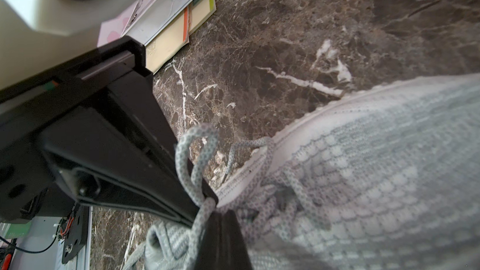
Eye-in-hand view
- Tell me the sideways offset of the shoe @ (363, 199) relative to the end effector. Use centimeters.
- 7 cm to the right
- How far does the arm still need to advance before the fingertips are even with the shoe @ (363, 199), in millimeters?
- roughly 8 mm
